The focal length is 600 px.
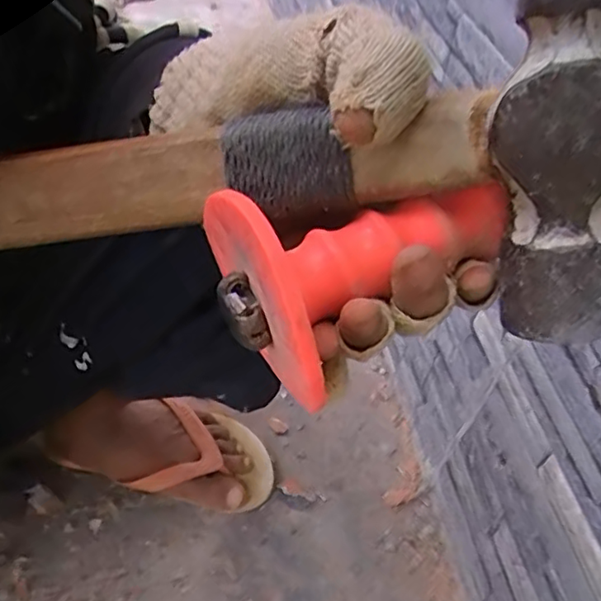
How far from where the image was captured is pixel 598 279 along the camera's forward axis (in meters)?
0.184

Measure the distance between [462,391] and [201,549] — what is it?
0.883 feet

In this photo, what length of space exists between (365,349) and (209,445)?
38.5 cm

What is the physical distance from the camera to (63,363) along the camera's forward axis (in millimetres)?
345

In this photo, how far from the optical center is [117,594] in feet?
1.603

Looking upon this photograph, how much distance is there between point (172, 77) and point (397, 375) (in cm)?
48.3

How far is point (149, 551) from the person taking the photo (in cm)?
51.7

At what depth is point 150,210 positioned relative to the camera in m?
0.221

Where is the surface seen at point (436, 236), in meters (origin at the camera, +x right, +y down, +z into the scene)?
(0.044, -0.021, 0.199)

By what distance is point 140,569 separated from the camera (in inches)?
20.03

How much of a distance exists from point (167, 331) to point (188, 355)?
2.5cm

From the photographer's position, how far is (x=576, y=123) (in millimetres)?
171

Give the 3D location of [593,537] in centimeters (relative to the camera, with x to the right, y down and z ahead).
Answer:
(17.5, 14.3, 37.3)

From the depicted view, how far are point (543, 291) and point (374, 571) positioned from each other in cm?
42.9

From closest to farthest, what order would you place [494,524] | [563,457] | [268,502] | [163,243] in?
[163,243] < [563,457] < [494,524] < [268,502]

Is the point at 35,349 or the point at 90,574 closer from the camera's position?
the point at 35,349

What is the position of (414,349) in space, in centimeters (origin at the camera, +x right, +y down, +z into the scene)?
(11.4, 5.0, 61.9)

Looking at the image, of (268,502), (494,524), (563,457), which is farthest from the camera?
(268,502)

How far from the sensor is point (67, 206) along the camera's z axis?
0.232m

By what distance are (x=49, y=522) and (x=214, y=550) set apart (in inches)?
5.89

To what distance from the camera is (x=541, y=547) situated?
422mm

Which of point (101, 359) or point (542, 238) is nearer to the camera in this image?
point (542, 238)

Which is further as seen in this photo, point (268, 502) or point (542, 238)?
point (268, 502)
